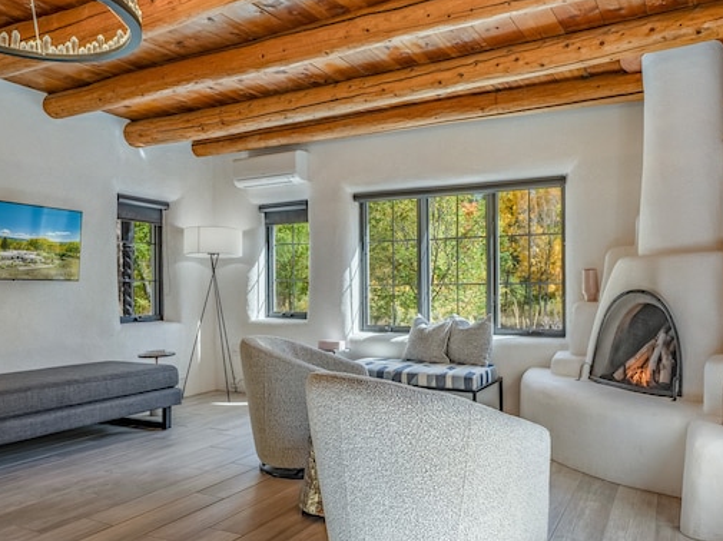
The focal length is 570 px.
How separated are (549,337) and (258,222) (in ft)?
10.9

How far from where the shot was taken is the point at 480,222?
5251 millimetres

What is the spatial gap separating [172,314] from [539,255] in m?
3.79

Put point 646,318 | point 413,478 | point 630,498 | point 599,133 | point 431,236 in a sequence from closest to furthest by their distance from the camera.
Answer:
point 413,478
point 630,498
point 646,318
point 599,133
point 431,236

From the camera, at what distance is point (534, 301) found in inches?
195

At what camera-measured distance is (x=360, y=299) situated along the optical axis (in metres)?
5.84

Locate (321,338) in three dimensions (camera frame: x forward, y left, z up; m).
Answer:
(5.87, 0.40, -0.70)

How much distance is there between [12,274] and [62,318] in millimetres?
581

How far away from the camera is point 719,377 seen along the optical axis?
2.90m

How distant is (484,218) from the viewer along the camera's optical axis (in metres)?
5.23

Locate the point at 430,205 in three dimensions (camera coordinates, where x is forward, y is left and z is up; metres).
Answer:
(5.51, -0.67, 0.62)

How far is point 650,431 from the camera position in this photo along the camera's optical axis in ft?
10.0

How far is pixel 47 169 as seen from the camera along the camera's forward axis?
16.3 feet

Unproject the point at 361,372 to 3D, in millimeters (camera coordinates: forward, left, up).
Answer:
(3498, -3, -629)

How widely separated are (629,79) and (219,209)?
172 inches

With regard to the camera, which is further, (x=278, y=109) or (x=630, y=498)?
(x=278, y=109)

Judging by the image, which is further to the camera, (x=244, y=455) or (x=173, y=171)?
(x=173, y=171)

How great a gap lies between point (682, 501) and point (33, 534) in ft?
9.93

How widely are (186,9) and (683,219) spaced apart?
313 centimetres

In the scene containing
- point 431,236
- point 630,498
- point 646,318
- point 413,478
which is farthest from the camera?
point 431,236

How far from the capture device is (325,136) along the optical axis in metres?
5.50

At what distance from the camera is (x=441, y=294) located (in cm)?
542

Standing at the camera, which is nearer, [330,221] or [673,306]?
[673,306]
